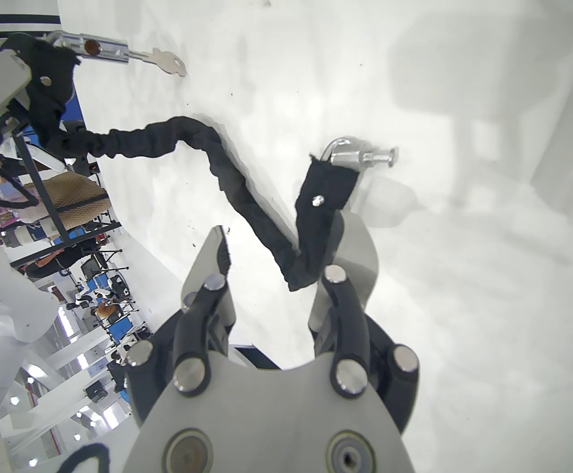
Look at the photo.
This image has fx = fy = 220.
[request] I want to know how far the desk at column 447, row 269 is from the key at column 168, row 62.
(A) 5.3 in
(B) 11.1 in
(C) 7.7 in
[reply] B
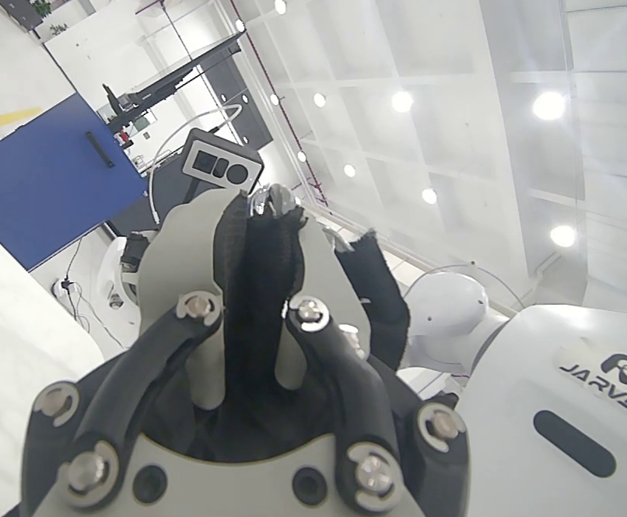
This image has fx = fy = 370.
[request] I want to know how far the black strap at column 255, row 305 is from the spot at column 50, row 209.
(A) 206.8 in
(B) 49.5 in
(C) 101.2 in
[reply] B
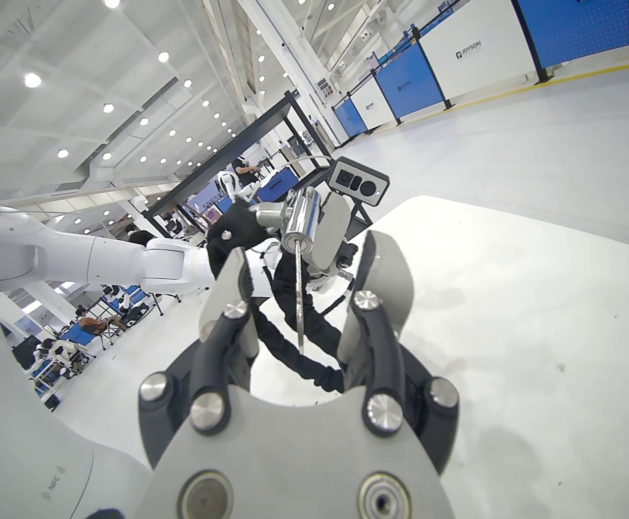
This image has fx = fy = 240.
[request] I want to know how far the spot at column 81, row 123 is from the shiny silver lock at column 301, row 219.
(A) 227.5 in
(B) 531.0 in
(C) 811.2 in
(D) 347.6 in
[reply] A
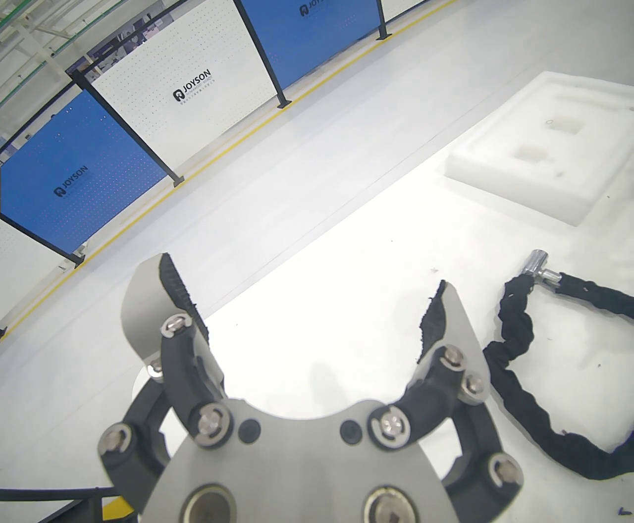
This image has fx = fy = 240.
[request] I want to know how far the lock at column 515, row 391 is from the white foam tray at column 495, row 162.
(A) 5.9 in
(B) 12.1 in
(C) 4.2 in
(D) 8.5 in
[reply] B
